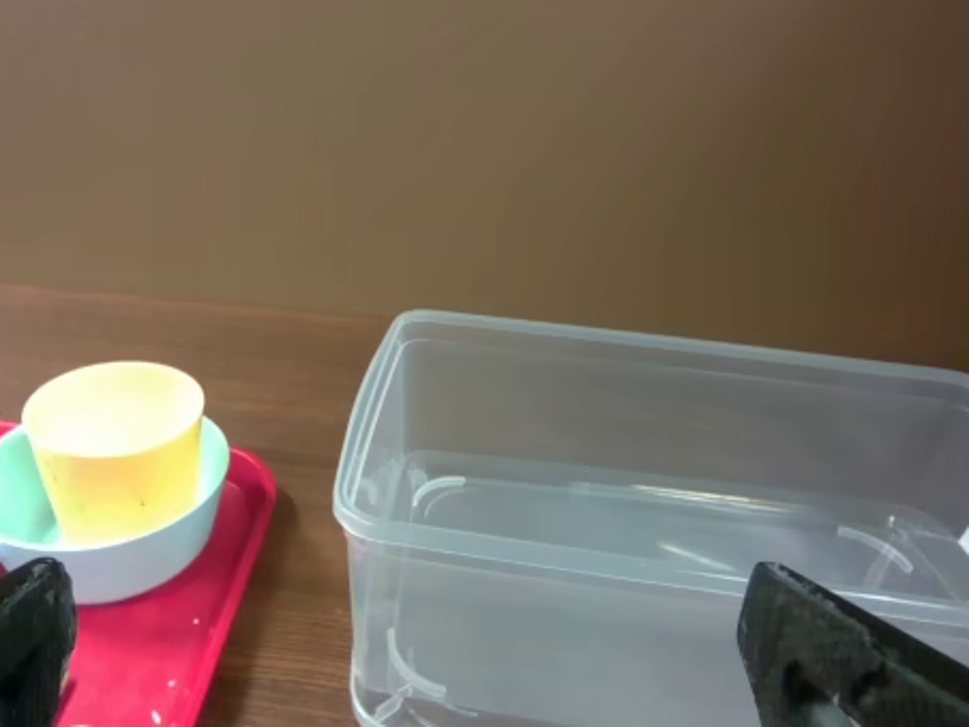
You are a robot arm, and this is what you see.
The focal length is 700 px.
Operator: Sweeping left in the camera image, does the gripper travel toward or away from the cup? Format: JSON
Robot: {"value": "toward"}
Operator: Suppose the cup was the goal and the gripper had been traveling to the right as the camera sees it. Has it overshot or stopped short? Format: JSON
Robot: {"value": "overshot"}
